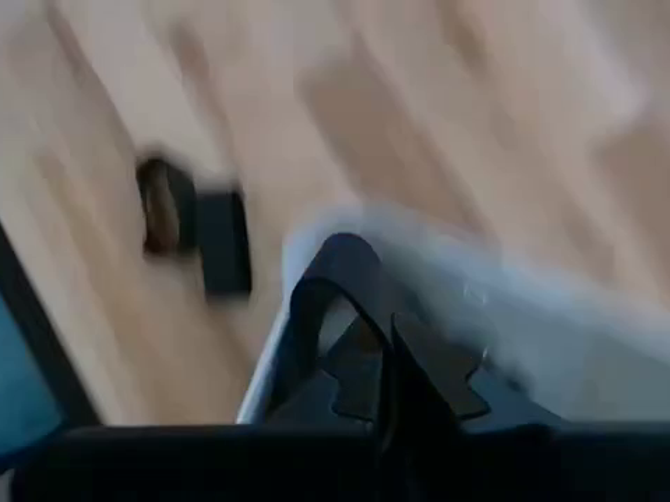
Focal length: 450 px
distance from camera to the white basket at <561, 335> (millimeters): 206
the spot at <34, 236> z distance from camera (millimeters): 258
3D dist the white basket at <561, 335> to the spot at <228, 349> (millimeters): 164
